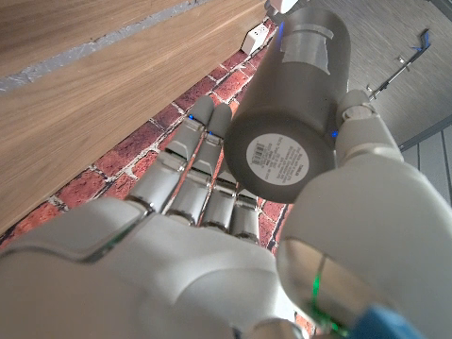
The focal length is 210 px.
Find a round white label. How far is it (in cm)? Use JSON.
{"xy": [276, 169], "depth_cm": 11.3}
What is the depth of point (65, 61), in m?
0.292
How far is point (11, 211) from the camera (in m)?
0.375
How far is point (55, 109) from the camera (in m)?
0.324
